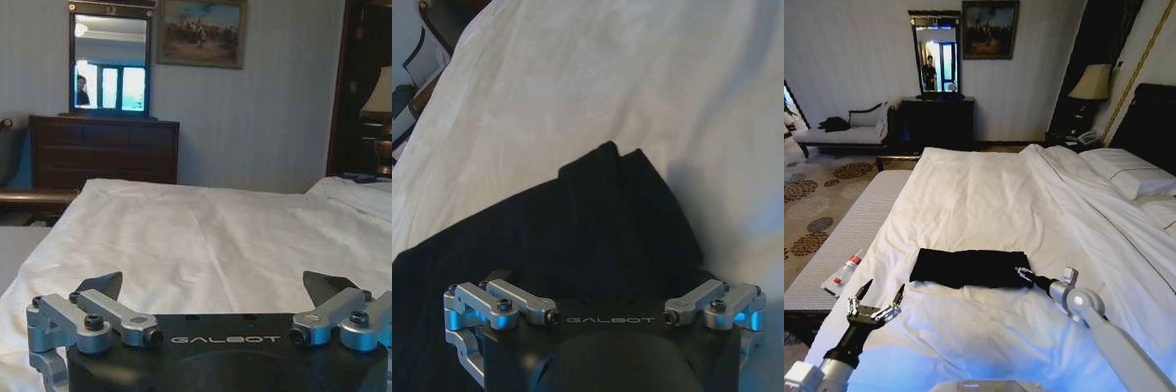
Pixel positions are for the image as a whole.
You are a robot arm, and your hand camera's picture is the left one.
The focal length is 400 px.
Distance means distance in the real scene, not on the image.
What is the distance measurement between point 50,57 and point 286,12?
85.18 inches

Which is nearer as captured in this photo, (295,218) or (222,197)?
(295,218)

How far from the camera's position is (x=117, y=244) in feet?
3.172

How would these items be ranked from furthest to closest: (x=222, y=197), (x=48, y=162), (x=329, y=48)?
(x=329, y=48), (x=48, y=162), (x=222, y=197)

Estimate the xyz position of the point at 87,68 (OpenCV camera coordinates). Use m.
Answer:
(-0.941, -1.100, 3.408)

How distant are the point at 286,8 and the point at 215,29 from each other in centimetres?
70.7

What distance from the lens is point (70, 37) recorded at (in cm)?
331.0

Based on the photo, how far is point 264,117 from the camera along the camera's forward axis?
379.7cm

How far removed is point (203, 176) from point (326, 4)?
197.3 cm

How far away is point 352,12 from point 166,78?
5.916 feet

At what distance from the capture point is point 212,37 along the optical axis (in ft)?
11.657

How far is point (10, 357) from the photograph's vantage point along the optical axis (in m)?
0.504

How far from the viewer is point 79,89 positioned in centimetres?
342.7

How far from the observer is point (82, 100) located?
3.455 m

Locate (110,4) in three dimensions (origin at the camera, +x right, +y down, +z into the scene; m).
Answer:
(-0.723, -1.619, 3.310)

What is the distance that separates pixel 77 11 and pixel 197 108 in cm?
131.5

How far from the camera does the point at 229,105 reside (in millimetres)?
3719

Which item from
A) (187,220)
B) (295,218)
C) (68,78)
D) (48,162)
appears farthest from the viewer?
(68,78)

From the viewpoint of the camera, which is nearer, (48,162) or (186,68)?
(48,162)

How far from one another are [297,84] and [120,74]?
1667mm

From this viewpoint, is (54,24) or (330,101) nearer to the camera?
(54,24)

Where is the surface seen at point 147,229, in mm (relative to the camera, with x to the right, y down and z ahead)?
(-131, 93, 1082)

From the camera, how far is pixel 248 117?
377.1cm
